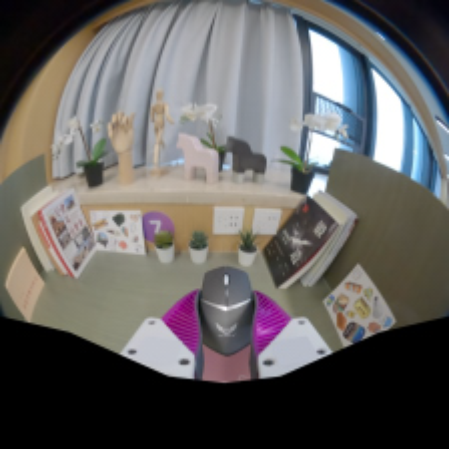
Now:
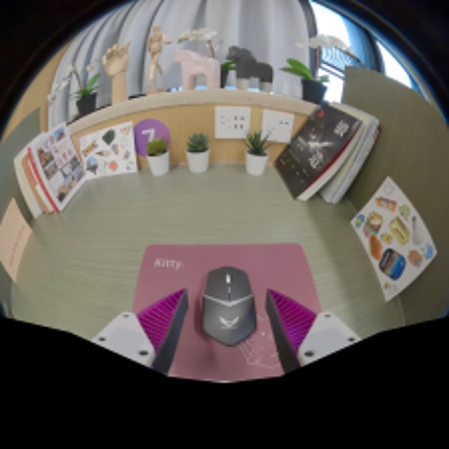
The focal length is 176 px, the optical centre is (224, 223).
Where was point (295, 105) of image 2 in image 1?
[283, 200]
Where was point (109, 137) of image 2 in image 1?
[119, 219]
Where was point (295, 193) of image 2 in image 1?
[278, 282]
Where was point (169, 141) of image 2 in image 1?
[173, 233]
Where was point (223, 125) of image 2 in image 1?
[220, 223]
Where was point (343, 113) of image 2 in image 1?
[324, 211]
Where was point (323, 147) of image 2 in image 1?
[303, 245]
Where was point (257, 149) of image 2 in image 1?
[248, 246]
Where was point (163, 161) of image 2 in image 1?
[169, 252]
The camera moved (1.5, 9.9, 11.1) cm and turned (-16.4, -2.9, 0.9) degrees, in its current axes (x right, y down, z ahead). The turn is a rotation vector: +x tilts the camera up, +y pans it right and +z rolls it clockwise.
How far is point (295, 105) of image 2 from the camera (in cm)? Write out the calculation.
Match in image 1: (283, 200)
Lens distortion: too large to triangulate
Depth: about 35.9 cm
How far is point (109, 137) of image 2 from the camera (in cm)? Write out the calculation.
Match in image 1: (119, 219)
Lens distortion: too large to triangulate
Depth: about 37.1 cm
